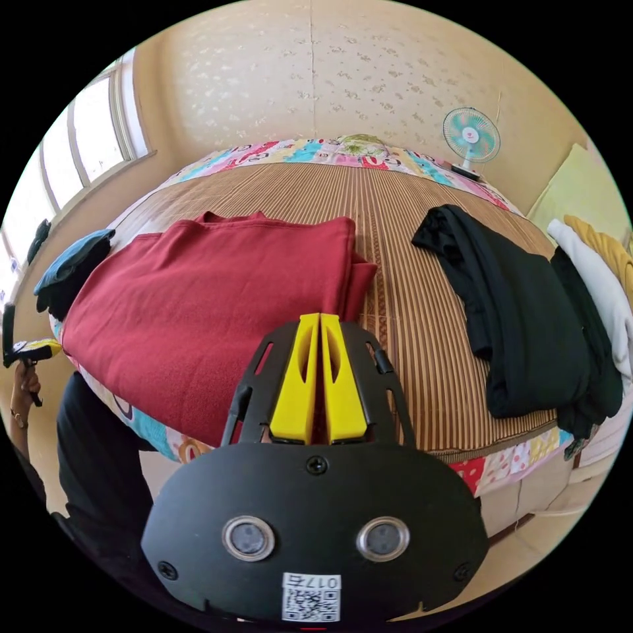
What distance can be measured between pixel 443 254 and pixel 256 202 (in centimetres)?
45.8

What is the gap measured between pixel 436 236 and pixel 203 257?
42.7cm

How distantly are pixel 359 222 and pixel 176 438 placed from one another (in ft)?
1.530

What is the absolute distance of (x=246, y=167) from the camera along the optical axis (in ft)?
2.170

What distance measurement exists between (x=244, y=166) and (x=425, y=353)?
106.0cm

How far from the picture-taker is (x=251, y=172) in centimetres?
60.3

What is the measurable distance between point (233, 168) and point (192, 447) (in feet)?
3.632

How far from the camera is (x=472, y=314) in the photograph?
0.213m

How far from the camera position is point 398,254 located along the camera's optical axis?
0.294 metres

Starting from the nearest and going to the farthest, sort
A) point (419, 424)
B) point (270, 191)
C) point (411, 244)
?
point (419, 424) → point (411, 244) → point (270, 191)

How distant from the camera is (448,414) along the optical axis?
157mm

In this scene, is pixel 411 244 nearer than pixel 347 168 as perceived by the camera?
Yes

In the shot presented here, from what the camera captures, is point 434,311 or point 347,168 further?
point 347,168

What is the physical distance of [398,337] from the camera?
0.209 metres

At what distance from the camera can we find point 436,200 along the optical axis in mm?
459

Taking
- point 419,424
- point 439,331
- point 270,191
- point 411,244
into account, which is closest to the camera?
point 419,424

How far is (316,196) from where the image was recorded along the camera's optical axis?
43.0 centimetres

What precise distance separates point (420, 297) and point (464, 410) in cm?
16.3

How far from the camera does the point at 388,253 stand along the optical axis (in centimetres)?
29.4

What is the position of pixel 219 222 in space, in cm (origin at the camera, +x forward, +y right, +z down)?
(33.3, -20.8, -21.8)

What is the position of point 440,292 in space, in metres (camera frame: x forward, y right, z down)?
(0.249, 0.199, -0.048)

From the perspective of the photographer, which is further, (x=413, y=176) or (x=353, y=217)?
(x=413, y=176)

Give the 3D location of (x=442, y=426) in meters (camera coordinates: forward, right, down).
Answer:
(0.151, 0.137, 0.111)
